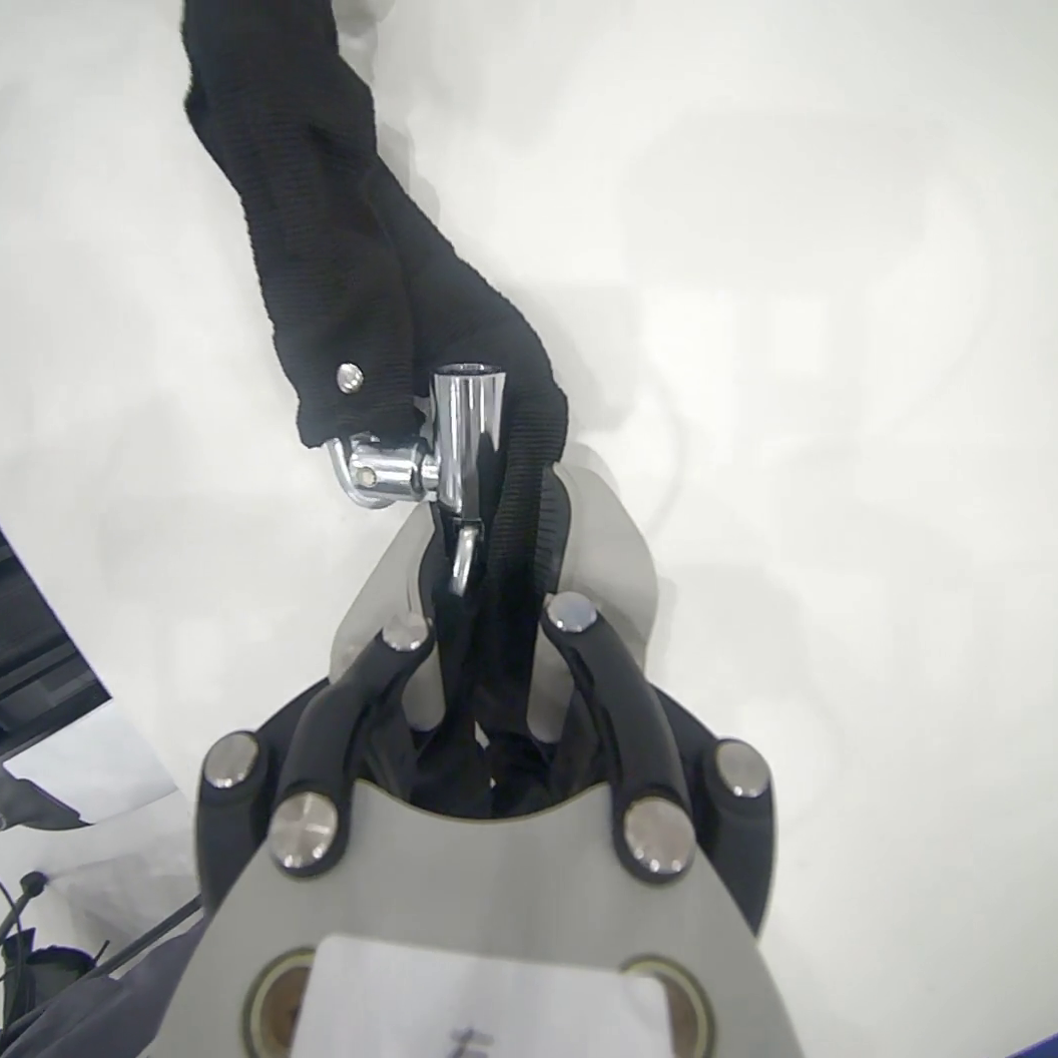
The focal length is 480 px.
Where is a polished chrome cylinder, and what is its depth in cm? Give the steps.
Position in the image: (466, 395)
Edge pixels: (459, 518), (470, 363)
Apparent size = √((470 - 459)² + (518 - 363)²) = 155 px
Real size ≈ 3.5 cm
Depth = focal length × real size / apparent size = 480 × 3.5 / 155 = 10.8 cm
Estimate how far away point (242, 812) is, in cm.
6.4
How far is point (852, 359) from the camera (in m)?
0.123
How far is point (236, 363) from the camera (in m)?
0.148
